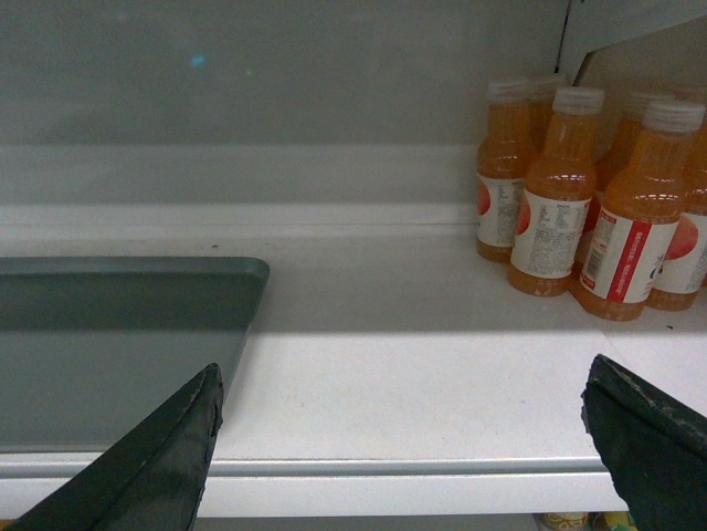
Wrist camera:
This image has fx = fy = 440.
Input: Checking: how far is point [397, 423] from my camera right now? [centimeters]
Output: approx. 30.8 centimeters
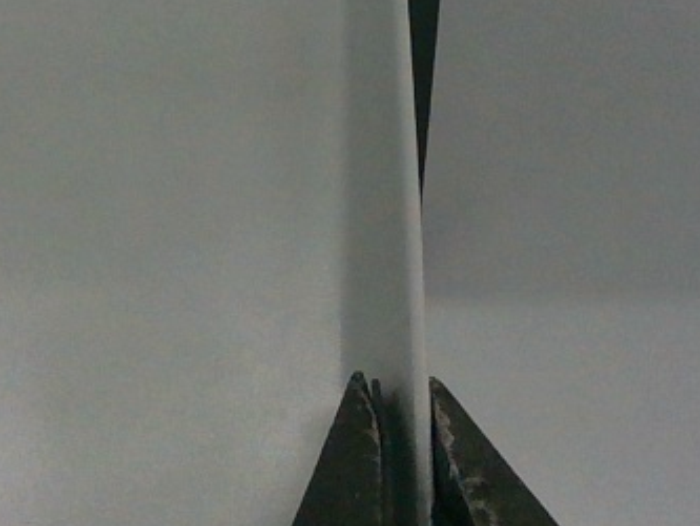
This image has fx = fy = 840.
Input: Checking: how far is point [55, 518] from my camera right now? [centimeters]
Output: approx. 10.0 centimeters
